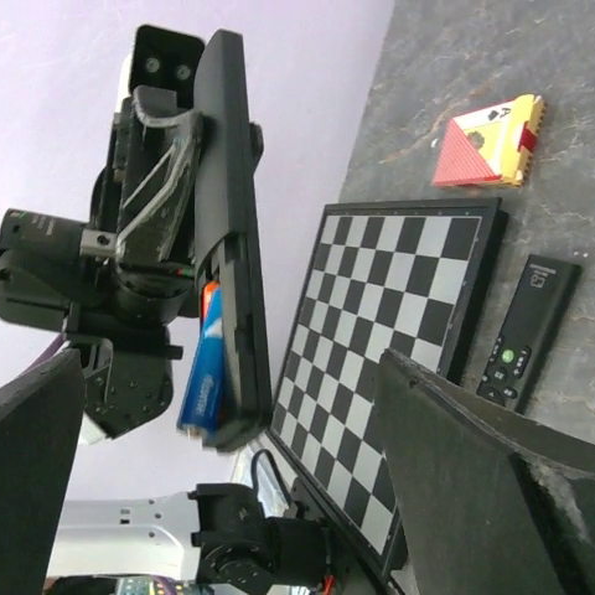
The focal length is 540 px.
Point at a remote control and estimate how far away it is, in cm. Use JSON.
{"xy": [537, 309], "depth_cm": 35.5}
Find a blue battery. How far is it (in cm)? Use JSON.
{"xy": [205, 389], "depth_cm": 13.7}
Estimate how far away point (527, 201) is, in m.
0.400
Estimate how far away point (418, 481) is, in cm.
11.5
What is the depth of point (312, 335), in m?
0.648
